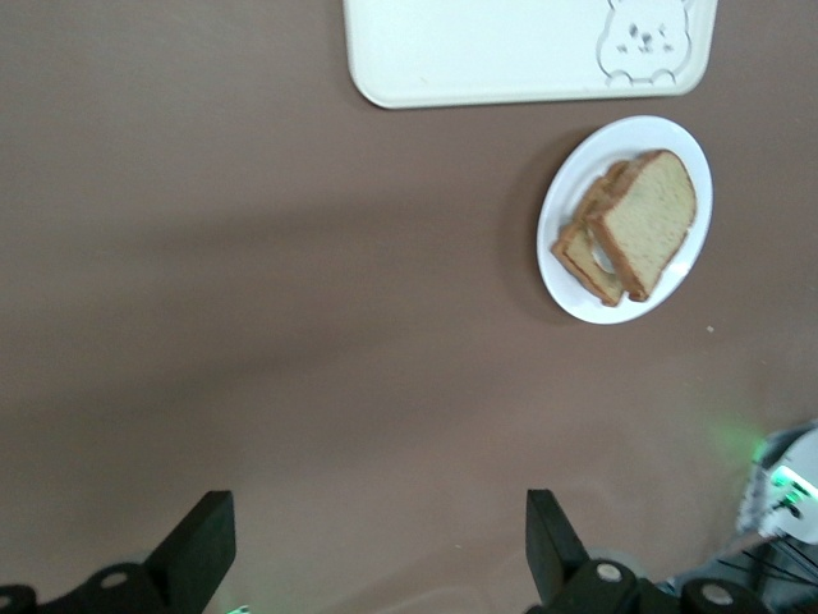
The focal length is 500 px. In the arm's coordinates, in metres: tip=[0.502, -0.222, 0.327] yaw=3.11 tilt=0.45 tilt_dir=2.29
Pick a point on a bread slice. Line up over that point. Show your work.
Bread slice: at (640, 224)
Going straight down, the gripper lands at: (287, 245)
Error right in the image ≈ 0.341 m
Error up in the image ≈ 0.001 m
Image right, in the arm's axes = (cos(yaw), sin(yaw)) = (cos(3.11), sin(3.11)) = (-1.000, 0.032)
Image up, in the arm's axes = (-sin(yaw), cos(yaw)) = (-0.032, -1.000)
Move = error right × image right + error up × image up = 0.341 × (-1.000, 0.032) + 0.001 × (-0.032, -1.000) = (-0.341, 0.010) m
Goal = tip + move = (0.502, -0.222) + (-0.341, 0.010) = (0.161, -0.212) m
Length of the move = √((-0.341)² + 0.010²) = 0.341 m
Lined up before moving (within 0.02 m)? 0.341 ≥ 0.02, so no
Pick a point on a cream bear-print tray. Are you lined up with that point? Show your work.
Cream bear-print tray: at (418, 51)
Going straight down, the gripper lands at: (287, 245)
Error right in the image ≈ 0.130 m
Error up in the image ≈ 0.158 m
Image right, in the arm's axes = (cos(yaw), sin(yaw)) = (cos(3.11), sin(3.11)) = (-1.000, 0.032)
Image up, in the arm's axes = (-sin(yaw), cos(yaw)) = (-0.032, -1.000)
Move = error right × image right + error up × image up = 0.130 × (-1.000, 0.032) + 0.158 × (-0.032, -1.000) = (-0.135, -0.154) m
Goal = tip + move = (0.502, -0.222) + (-0.135, -0.154) = (0.367, -0.376) m
Length of the move = √((-0.135)² + (-0.154)²) = 0.205 m
Lined up (within 0.02 m)? 0.205 ≥ 0.02, so no
